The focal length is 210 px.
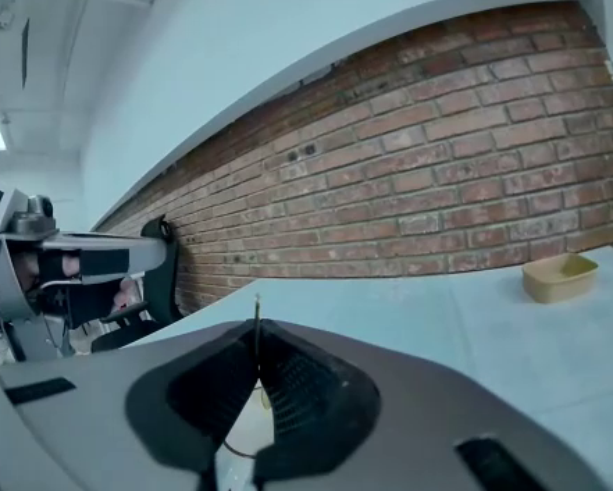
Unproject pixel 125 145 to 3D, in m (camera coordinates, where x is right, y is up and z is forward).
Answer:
(-1.310, 0.718, 1.070)

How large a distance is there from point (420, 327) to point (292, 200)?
1.757 feet

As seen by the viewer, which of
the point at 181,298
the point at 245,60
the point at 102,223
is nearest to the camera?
the point at 245,60

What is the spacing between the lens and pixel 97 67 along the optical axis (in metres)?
1.083

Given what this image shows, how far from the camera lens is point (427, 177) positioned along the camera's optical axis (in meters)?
0.526

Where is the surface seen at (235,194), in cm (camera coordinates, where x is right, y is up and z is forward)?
(-30.1, 21.9, 84.2)

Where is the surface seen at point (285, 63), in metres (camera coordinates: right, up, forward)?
(-0.038, 0.518, 0.469)

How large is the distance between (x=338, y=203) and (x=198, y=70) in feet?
2.635

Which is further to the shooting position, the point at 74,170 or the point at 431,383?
the point at 74,170

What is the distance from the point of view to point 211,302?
110.0cm

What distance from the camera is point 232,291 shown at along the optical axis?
0.989 metres

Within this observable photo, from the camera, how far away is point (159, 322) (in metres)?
1.053

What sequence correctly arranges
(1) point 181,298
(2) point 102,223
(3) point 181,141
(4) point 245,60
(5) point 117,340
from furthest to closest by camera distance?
(2) point 102,223
(1) point 181,298
(5) point 117,340
(3) point 181,141
(4) point 245,60

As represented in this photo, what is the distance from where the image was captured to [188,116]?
69.7 centimetres

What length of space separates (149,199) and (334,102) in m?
1.446

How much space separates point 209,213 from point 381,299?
845mm

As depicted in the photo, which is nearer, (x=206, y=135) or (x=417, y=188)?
(x=417, y=188)

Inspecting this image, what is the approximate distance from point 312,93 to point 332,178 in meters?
0.298

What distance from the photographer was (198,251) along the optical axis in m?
1.066

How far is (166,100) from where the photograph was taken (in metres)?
0.751

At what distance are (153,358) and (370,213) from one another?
625 mm

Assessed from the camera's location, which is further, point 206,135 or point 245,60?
point 206,135

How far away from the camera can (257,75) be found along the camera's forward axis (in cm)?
51.6
